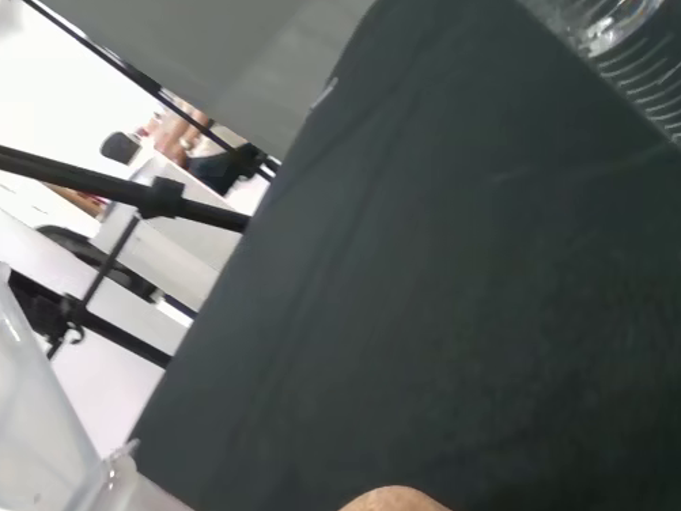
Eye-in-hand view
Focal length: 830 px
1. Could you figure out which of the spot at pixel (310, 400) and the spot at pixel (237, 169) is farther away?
spot at pixel (237, 169)
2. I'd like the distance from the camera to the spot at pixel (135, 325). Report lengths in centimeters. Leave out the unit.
227.8
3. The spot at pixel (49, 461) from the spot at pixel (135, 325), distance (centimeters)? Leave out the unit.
219.0
